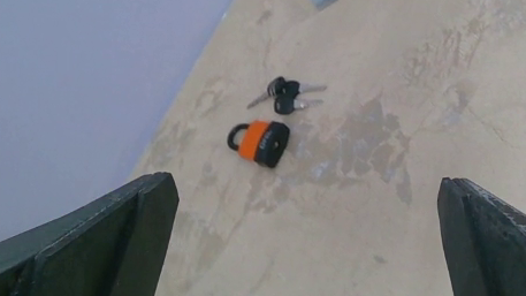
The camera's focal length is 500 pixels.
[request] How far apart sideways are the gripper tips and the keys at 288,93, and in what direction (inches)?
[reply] Left 1.5 in
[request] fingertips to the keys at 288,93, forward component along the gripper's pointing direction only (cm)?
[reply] About 29.0 cm
